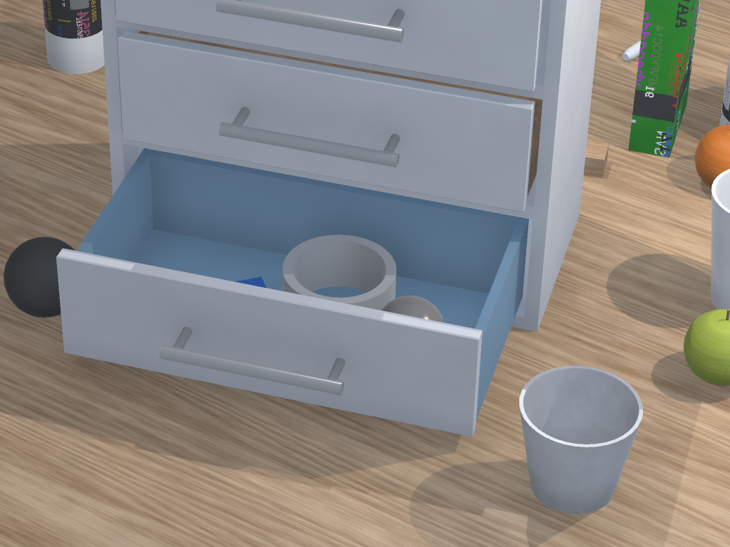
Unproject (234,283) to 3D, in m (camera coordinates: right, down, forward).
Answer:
(-0.100, 0.008, 1.661)

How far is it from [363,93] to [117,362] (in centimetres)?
29.1

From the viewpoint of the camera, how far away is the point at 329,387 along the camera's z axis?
163.7 centimetres

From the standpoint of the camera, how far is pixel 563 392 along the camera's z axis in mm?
1647

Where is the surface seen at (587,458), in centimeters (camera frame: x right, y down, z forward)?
(16.2, 13.5, 157.8)

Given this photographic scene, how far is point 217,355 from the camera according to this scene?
169.8 centimetres

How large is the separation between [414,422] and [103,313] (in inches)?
10.20

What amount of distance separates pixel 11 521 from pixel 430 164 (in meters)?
0.43

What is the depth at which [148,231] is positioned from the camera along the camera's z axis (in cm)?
186.5

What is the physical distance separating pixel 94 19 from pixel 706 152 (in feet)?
1.95

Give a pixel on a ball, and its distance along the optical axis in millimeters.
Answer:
[35,276], 1756 millimeters

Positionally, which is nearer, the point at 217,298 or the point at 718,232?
the point at 217,298

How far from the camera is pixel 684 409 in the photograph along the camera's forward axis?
5.658 feet

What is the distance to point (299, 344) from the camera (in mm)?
1667

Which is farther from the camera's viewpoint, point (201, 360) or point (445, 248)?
point (445, 248)

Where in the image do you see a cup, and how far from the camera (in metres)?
(582, 420), 1.658 metres

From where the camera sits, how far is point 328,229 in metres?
1.82

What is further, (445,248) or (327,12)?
(445,248)

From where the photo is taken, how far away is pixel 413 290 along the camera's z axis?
71.50 inches
